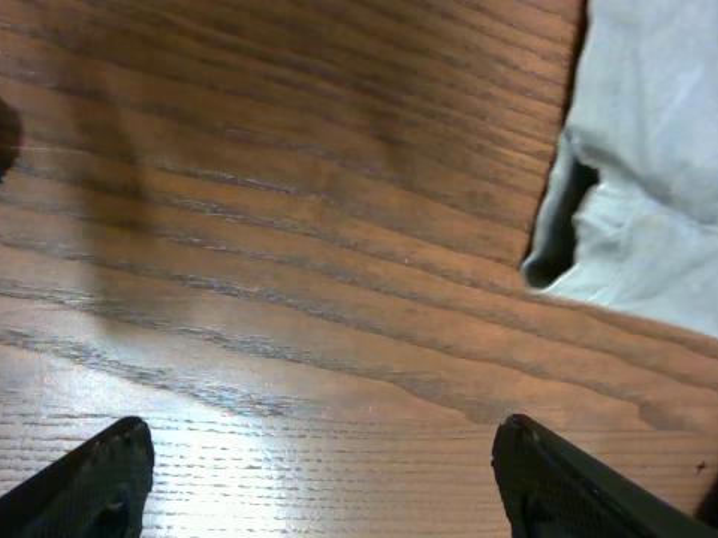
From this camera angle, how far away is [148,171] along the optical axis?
0.404 ft

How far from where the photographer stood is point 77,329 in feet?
0.414

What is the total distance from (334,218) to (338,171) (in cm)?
1.4

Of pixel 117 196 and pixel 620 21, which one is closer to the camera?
pixel 117 196

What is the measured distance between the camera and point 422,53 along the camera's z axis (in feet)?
0.460

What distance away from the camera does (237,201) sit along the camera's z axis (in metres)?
0.133

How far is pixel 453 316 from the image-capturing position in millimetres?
165

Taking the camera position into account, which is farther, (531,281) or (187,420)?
(531,281)

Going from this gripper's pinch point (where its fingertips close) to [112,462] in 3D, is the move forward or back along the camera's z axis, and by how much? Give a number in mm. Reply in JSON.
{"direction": "back", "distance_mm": 17}

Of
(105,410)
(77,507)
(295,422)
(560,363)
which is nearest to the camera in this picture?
(77,507)

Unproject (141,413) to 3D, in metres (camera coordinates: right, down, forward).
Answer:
(-0.064, 0.042, 0.137)

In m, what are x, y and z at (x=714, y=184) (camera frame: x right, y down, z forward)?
(0.132, -0.031, 0.188)

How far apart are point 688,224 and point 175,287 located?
0.606 feet

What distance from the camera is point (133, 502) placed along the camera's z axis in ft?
0.285

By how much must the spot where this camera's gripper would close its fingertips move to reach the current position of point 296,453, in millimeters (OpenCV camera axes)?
(-13, 27, 63)

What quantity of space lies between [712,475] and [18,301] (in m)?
0.286

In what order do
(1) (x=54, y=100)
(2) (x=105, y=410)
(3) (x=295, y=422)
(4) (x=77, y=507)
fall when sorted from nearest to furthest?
(4) (x=77, y=507) → (1) (x=54, y=100) → (2) (x=105, y=410) → (3) (x=295, y=422)

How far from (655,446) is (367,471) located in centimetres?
13.1

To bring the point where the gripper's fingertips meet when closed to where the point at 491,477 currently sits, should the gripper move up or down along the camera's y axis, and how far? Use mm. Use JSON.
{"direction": "down", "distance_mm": 45}

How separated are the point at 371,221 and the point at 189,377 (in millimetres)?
71

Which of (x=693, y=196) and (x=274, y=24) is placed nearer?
(x=274, y=24)

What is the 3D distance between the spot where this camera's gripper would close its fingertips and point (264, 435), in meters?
0.065

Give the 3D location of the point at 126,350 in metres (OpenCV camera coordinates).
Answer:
(-0.065, 0.023, 0.132)

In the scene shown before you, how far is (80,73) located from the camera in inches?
4.45

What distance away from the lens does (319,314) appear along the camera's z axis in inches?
5.86

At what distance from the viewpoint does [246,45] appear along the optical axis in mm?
124

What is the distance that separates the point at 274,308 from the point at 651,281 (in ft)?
0.470
